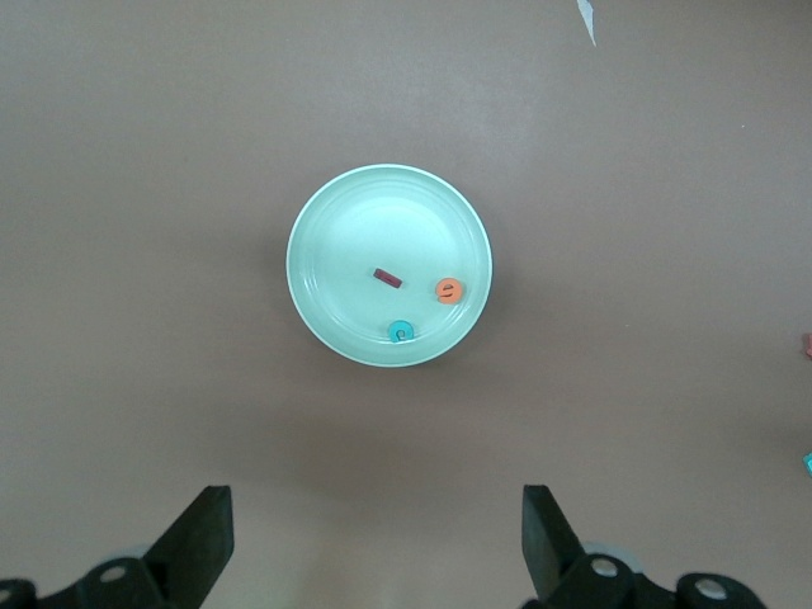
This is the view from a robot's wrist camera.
Query: For a 300 millimeters opening, is the green plate at (393,222) narrow enough?
A: No
B: Yes
Result: B
Query: What's the depth of the green plate at (393,222) in this frame?
A: 277 millimeters
B: 480 millimeters
Result: B
